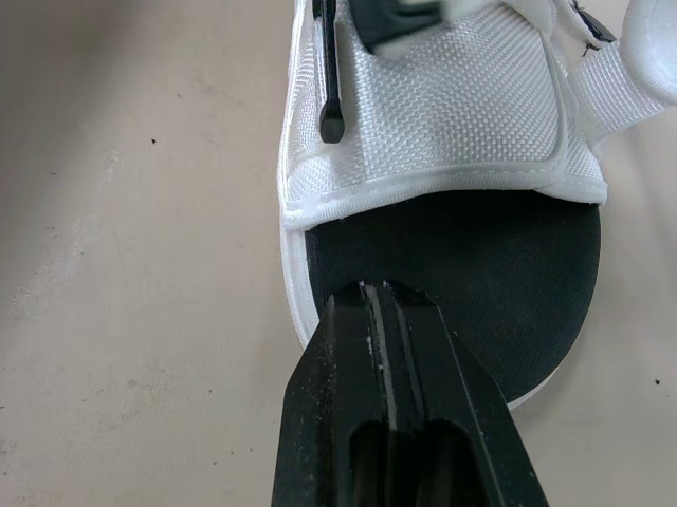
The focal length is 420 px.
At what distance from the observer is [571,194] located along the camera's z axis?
121 mm

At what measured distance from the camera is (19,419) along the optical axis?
9.5 centimetres

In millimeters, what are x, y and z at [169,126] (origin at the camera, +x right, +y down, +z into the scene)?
(-55, -43, 134)

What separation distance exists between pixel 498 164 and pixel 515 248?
0.03m

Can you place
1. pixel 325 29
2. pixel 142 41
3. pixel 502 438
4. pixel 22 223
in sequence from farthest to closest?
pixel 142 41 → pixel 22 223 → pixel 325 29 → pixel 502 438

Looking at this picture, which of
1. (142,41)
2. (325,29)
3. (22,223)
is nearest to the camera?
(325,29)

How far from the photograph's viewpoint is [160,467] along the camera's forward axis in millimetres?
97

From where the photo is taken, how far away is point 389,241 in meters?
0.10

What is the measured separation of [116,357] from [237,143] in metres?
0.07

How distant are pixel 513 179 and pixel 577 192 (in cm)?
3.5

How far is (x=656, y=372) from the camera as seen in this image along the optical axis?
14.3cm

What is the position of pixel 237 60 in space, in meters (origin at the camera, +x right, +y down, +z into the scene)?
(-0.037, -0.073, 0.151)

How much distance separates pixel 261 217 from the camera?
12.7 cm

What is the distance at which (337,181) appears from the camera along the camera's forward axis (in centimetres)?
9.3

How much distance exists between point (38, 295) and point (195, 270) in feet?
0.13

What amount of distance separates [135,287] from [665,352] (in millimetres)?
181

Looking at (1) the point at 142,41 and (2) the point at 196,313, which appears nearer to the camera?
(2) the point at 196,313

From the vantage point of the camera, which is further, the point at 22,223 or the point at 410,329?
the point at 22,223

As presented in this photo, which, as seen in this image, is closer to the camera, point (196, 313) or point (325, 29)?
point (325, 29)

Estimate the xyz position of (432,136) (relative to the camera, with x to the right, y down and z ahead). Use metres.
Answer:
(0.021, -0.027, 0.093)

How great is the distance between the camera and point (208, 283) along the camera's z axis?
0.382 feet

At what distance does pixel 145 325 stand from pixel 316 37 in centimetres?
8.4

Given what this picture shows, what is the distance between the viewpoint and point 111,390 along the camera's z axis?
0.334ft
